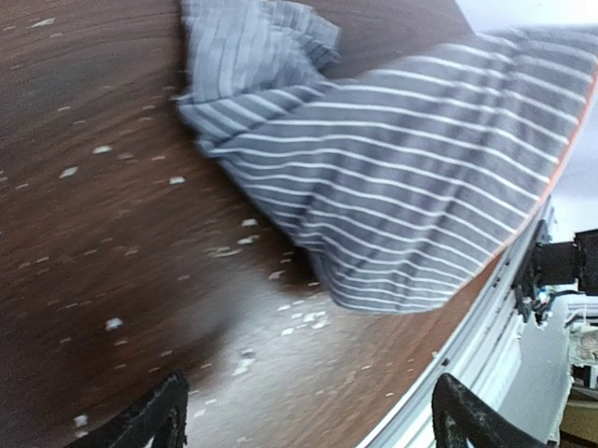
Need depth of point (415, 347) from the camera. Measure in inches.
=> Approximately 8.6 in.
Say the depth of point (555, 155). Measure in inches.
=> Approximately 3.1 in.
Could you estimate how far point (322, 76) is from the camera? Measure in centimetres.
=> Approximately 19.9 cm.
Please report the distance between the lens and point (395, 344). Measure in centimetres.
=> Approximately 20.6 cm.
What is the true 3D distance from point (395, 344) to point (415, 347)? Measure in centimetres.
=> Approximately 2.4 cm.
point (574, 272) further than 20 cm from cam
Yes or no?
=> Yes.
